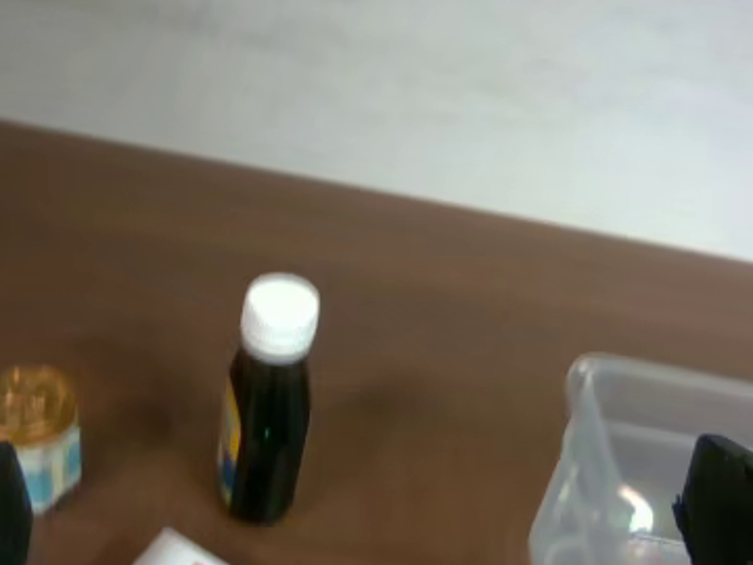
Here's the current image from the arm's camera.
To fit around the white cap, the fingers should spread 3 cm.
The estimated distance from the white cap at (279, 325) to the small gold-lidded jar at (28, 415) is 11 cm.
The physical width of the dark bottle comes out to 3 cm.
